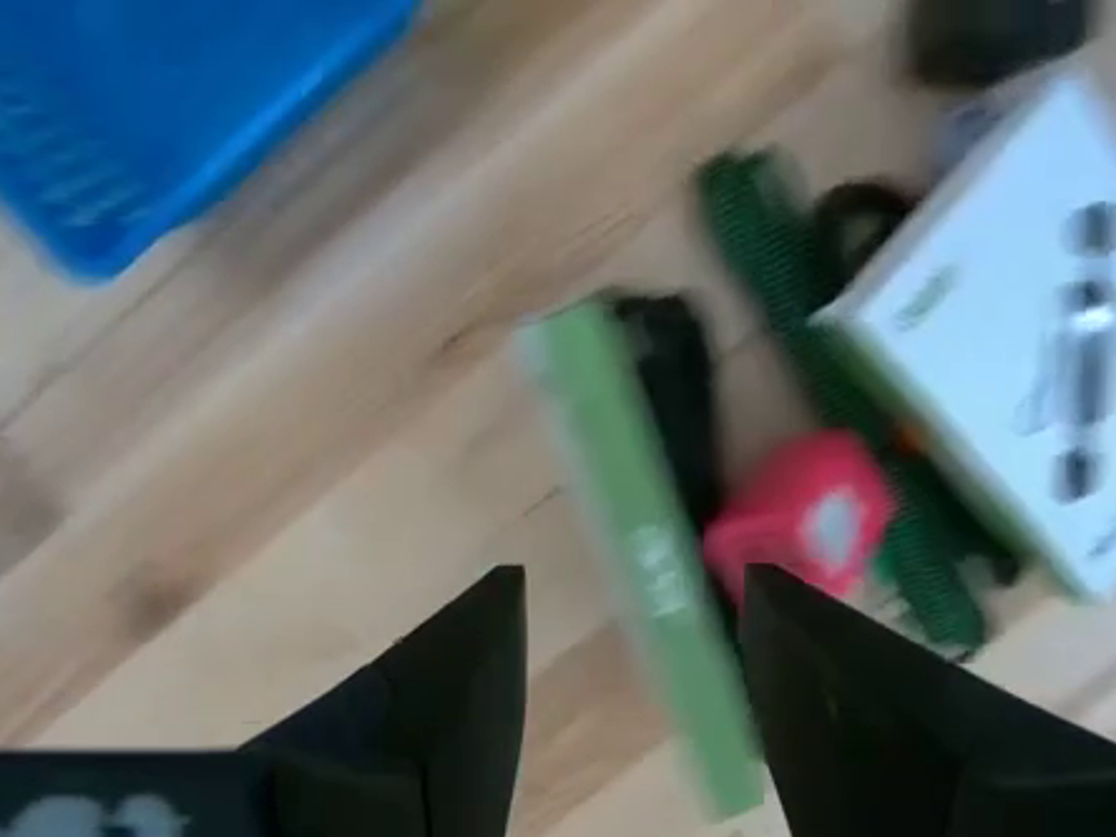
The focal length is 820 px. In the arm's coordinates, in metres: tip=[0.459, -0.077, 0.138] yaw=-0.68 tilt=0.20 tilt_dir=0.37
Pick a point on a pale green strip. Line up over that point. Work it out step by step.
Pale green strip: at (644, 556)
Spot straight below the gripper: (592, 506)
Offset right in the image ≈ 0.010 m
Offset up in the image ≈ -0.011 m
Image right, in the arm's axes = (cos(yaw), sin(yaw)) = (cos(-0.68), sin(-0.68)) = (0.778, -0.629)
Image up, in the arm's axes = (-sin(yaw), cos(yaw)) = (0.629, 0.778)
Move = offset right * image right + offset up * image up = 0.010 * (0.778, -0.629) + (-0.011) * (0.629, 0.778) = (0.001, -0.015) m
Target = tip + move = (0.459, -0.077) + (0.001, -0.015) = (0.460, -0.092) m
Distance to move = sqrt(0.001^2 + (-0.015)^2) = 0.015 m
Lined up already (within 0.02 m)? 0.015 < 0.02, so yes
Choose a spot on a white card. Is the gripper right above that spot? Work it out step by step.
White card: at (1066, 375)
Spot straight below the gripper: (592, 506)
Offset right in the image ≈ 0.128 m
Offset up in the image ≈ 0.023 m
Image right, in the arm's axes = (cos(yaw), sin(yaw)) = (cos(-0.68), sin(-0.68)) = (0.778, -0.629)
Image up, in the arm's axes = (-sin(yaw), cos(yaw)) = (0.629, 0.778)
Move = offset right * image right + offset up * image up = 0.128 * (0.778, -0.629) + 0.023 * (0.629, 0.778) = (0.114, -0.063) m
Target = tip + move = (0.459, -0.077) + (0.114, -0.063) = (0.573, -0.140) m
Distance to move = sqrt(0.114^2 + (-0.063)^2) = 0.130 m
Lined up (within 0.02 m)? 0.130 >= 0.02, so no
